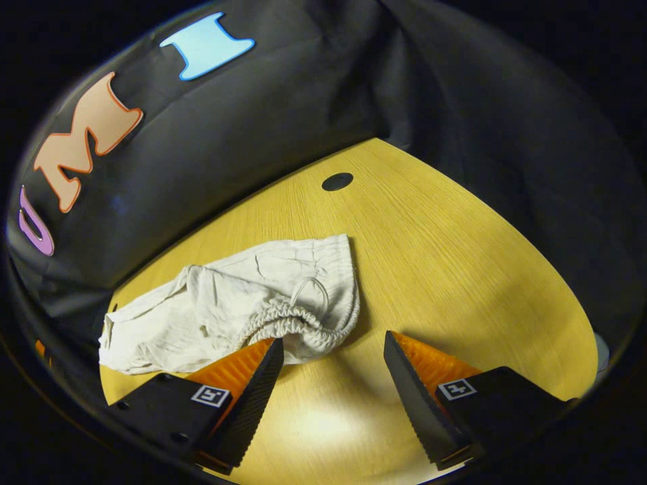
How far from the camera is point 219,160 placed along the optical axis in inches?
13.55

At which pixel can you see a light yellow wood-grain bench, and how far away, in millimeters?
[437,255], 184 millimeters

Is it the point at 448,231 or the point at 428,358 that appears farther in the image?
the point at 448,231

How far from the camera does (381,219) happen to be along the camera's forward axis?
0.246 m

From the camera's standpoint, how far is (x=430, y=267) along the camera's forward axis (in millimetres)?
179

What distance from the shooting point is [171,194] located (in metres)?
0.356

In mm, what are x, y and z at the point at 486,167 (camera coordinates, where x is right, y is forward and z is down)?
(420, 409, -226)

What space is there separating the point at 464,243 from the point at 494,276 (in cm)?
5.0

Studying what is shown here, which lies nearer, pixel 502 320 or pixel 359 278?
pixel 502 320

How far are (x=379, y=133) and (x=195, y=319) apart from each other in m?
0.528

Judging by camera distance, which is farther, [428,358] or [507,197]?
[507,197]

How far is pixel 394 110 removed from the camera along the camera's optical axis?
37.4 cm

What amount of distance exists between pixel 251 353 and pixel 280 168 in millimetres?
391

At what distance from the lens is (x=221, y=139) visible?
315mm

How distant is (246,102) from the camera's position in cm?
28.2

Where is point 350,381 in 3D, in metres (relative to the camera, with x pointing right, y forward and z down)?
(0.021, 0.140, 0.128)

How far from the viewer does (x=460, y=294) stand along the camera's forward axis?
15.1 cm

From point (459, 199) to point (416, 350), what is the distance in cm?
21.0
